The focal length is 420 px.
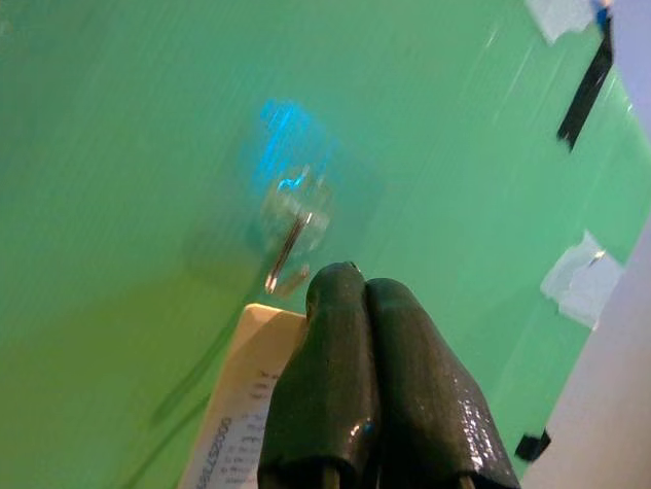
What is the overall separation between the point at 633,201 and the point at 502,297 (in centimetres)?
13.5

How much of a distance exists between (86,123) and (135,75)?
0.02 m

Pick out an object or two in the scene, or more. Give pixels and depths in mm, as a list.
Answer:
- tag (238, 409): 105 mm

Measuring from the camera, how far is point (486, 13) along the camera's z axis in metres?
0.16

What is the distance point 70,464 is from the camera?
0.370ft

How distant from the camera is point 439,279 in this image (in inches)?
6.94

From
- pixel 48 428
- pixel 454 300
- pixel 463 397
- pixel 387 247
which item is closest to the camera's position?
pixel 463 397

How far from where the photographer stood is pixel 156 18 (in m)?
0.10

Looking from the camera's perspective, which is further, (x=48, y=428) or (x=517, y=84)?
(x=517, y=84)

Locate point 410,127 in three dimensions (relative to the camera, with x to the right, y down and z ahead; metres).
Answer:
(0.030, -0.042, 0.149)

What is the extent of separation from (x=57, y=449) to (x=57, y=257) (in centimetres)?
5.2

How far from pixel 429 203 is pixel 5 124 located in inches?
5.16

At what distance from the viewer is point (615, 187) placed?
24.8 centimetres

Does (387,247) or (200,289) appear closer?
(200,289)

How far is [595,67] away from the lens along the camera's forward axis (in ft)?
0.68

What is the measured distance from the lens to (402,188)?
0.15 meters

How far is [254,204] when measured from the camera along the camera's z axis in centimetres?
12.3

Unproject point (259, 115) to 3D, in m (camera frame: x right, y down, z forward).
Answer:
(-0.019, -0.036, 0.118)
